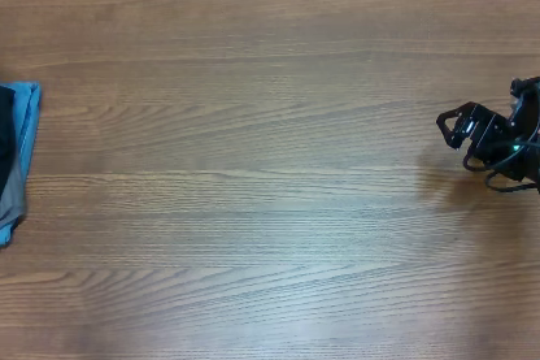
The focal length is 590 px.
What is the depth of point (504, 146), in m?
0.79
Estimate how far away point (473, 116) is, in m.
0.81
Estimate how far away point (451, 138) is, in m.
0.82
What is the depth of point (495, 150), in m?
0.81
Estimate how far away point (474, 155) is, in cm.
80.8
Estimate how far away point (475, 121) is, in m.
0.82
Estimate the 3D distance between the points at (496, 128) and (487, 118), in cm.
1.9
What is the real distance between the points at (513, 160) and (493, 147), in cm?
3.8
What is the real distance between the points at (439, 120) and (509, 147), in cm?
12.5
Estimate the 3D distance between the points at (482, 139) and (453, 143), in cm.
3.8
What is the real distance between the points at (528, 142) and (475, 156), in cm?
6.9
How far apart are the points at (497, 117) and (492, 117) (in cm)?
0.9
